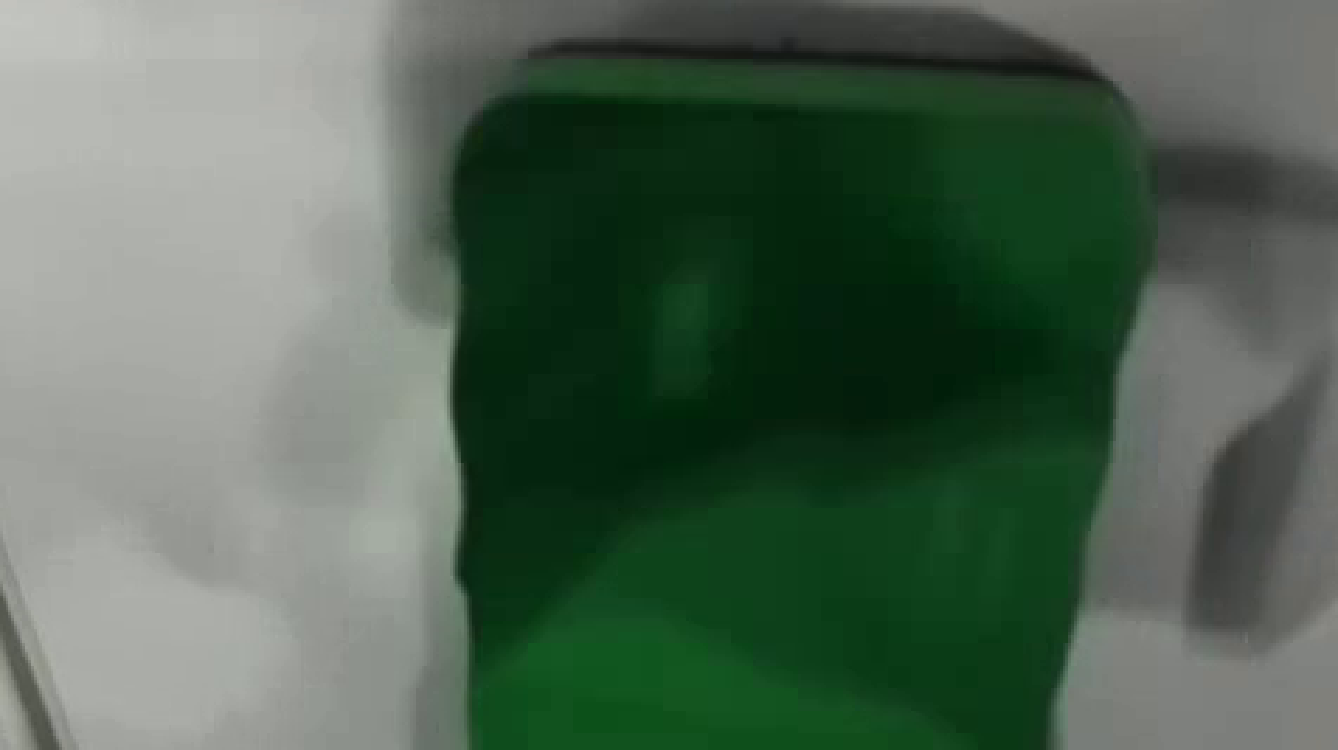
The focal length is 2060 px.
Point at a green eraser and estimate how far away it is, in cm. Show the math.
Pixel: (805, 254)
Edge pixels: (463, 584), (1078, 604)
Span in pixels = sqrt((1078 - 463)^2 + (604 - 584)^2) = 615 px
Physical span ≈ 5.5 cm
Depth = focal length * physical span / span in pixels = 2060 * 5.5 / 615 = 18.4 cm
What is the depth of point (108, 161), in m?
0.200
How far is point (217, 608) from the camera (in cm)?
22.2
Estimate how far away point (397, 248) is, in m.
0.197
